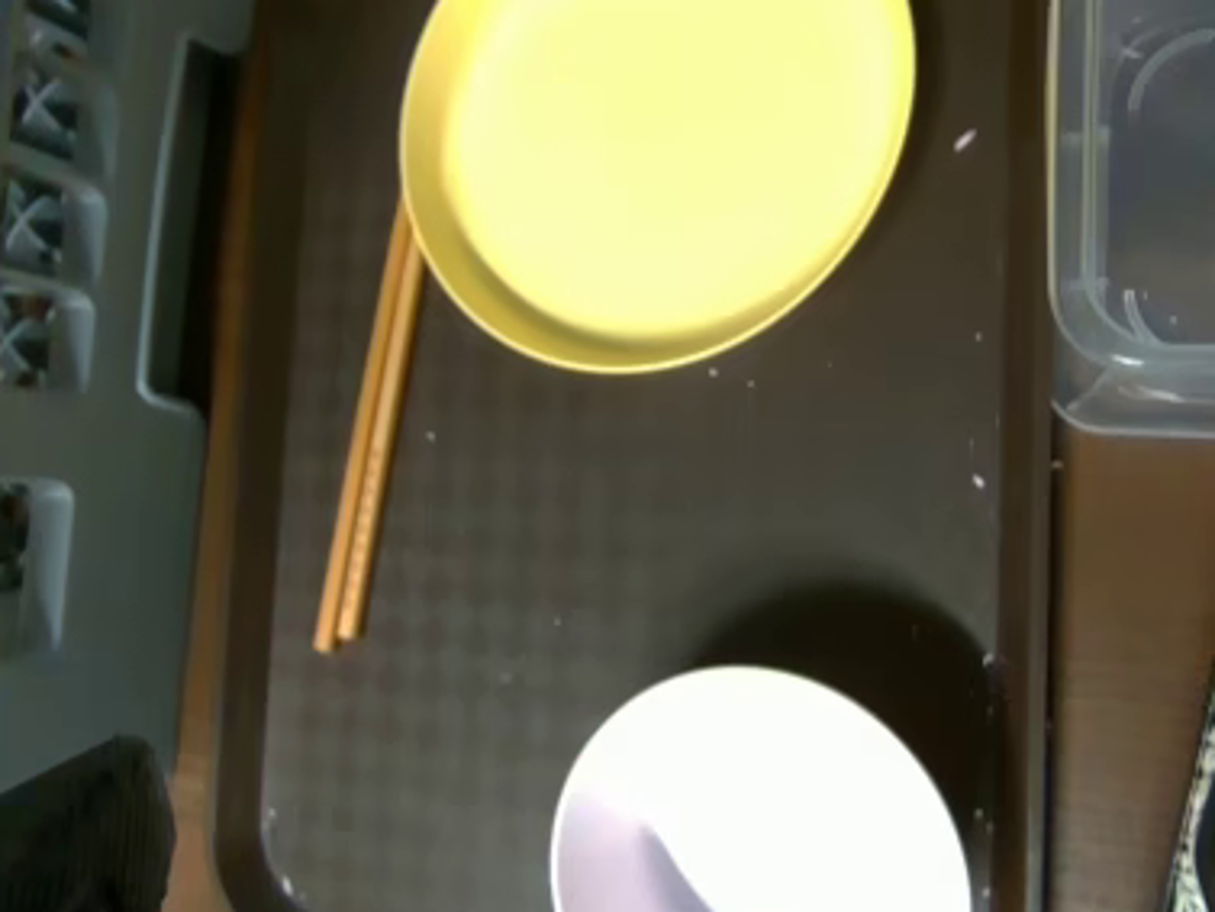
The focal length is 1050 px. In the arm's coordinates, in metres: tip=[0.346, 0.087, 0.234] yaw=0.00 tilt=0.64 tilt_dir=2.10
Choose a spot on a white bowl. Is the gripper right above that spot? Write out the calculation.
White bowl: at (762, 894)
Where the gripper would land: (955, 656)
Error right in the image ≈ -0.059 m
Error up in the image ≈ -0.074 m
Image right, in the arm's axes = (cos(yaw), sin(yaw)) = (cos(0.00), sin(0.00)) = (1.000, 0.000)
Image up, in the arm's axes = (-sin(yaw), cos(yaw)) = (0.000, 1.000)
Move = error right * image right + error up * image up = -0.059 * (1.000, 0.000) + (-0.074) * (0.000, 1.000) = (-0.059, -0.074) m
New position = tip + move = (0.346, 0.087) + (-0.059, -0.074) = (0.287, 0.013) m
Distance to move = sqrt((-0.059)^2 + (-0.074)^2) = 0.095 m
Lined up (within 0.02 m)? 0.095 >= 0.02, so no
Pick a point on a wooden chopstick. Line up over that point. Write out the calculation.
Wooden chopstick: at (346, 584)
Where the gripper would land: (955, 656)
Error right in the image ≈ -0.221 m
Error up in the image ≈ 0.019 m
Image right, in the arm's axes = (cos(yaw), sin(yaw)) = (cos(0.00), sin(0.00)) = (1.000, 0.000)
Image up, in the arm's axes = (-sin(yaw), cos(yaw)) = (0.000, 1.000)
Move = error right * image right + error up * image up = -0.221 * (1.000, 0.000) + 0.019 * (0.000, 1.000) = (-0.221, 0.019) m
New position = tip + move = (0.346, 0.087) + (-0.221, 0.019) = (0.125, 0.106) m
Distance to move = sqrt((-0.221)^2 + 0.019^2) = 0.222 m
Lined up before moving (within 0.02 m)? 0.222 >= 0.02, so no
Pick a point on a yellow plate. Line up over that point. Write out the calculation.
Yellow plate: at (662, 82)
Where the gripper would land: (955, 656)
Error right in the image ≈ -0.094 m
Error up in the image ≈ 0.194 m
Image right, in the arm's axes = (cos(yaw), sin(yaw)) = (cos(0.00), sin(0.00)) = (1.000, 0.000)
Image up, in the arm's axes = (-sin(yaw), cos(yaw)) = (0.000, 1.000)
Move = error right * image right + error up * image up = -0.094 * (1.000, 0.000) + 0.194 * (0.000, 1.000) = (-0.094, 0.194) m
New position = tip + move = (0.346, 0.087) + (-0.094, 0.194) = (0.252, 0.281) m
Distance to move = sqrt((-0.094)^2 + 0.194^2) = 0.216 m
Lined up before moving (within 0.02 m)? 0.216 >= 0.02, so no
